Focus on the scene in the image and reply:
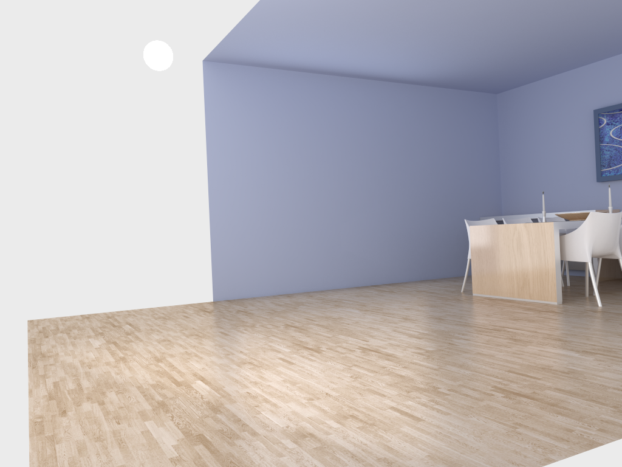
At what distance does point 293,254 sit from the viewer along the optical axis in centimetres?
651

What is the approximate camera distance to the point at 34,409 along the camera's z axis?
2341 mm

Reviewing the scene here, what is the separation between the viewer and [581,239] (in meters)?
4.62

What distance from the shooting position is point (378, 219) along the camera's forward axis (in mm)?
7102

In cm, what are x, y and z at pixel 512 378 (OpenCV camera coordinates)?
(93, 67, 249)

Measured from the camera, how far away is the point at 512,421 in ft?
6.40

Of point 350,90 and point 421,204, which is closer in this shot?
point 350,90

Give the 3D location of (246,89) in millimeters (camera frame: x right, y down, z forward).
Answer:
(-753, -1672, 6268)

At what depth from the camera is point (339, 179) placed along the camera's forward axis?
22.4ft

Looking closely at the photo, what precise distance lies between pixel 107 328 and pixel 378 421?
124 inches

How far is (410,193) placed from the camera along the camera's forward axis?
7356 mm

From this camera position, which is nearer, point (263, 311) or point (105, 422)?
point (105, 422)

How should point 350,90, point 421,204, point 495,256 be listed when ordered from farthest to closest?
1. point 421,204
2. point 350,90
3. point 495,256

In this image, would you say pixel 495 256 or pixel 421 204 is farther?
pixel 421 204

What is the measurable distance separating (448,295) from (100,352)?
3515mm

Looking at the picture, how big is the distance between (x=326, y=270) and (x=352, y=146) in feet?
5.32

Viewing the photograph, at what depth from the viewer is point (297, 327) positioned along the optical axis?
4109mm

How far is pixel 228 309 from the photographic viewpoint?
528cm

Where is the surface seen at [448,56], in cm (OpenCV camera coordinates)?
(160, -206, 626)

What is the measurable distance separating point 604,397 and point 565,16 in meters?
4.29

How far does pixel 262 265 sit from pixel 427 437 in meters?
4.60

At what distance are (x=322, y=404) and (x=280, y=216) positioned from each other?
432cm

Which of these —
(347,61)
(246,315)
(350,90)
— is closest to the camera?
(246,315)
